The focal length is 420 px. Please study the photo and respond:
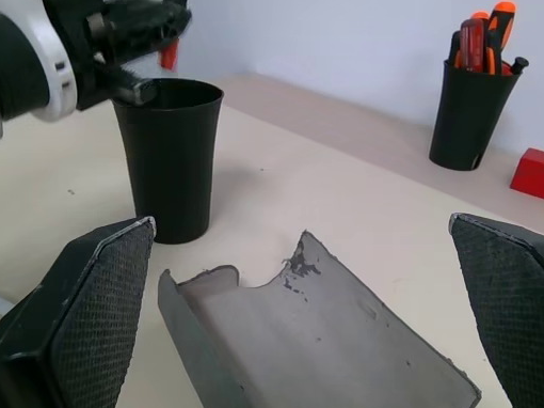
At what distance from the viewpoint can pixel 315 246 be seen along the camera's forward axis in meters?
0.29

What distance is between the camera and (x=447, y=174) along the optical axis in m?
0.49

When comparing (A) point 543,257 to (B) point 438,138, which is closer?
(A) point 543,257

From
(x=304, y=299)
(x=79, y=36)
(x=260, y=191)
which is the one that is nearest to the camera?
(x=79, y=36)

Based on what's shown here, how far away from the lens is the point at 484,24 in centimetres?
45.7

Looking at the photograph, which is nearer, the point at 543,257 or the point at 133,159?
the point at 543,257

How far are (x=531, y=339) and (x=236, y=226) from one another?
300 millimetres

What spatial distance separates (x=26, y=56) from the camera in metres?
0.19

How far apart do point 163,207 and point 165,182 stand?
0.02 metres

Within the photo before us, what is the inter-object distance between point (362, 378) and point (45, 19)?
24.7cm

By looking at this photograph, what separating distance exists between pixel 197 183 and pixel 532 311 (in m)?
0.27

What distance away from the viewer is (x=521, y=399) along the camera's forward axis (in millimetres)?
75

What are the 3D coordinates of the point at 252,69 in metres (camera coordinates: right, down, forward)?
(-0.038, -0.261, 0.823)

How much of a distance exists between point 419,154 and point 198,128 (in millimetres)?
341

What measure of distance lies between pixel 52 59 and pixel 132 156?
9.6 centimetres

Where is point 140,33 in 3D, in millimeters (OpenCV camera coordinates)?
(-76, -98, 240)

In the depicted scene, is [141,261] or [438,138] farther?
[438,138]

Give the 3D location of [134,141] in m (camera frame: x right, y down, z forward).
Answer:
(-0.090, -0.041, 0.275)

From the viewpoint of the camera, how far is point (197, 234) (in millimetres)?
342

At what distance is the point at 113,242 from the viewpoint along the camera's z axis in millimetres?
77

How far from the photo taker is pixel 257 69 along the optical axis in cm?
81.6

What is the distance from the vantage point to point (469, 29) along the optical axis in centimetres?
45.3

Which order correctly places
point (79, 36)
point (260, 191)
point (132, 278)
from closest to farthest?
point (132, 278) → point (79, 36) → point (260, 191)
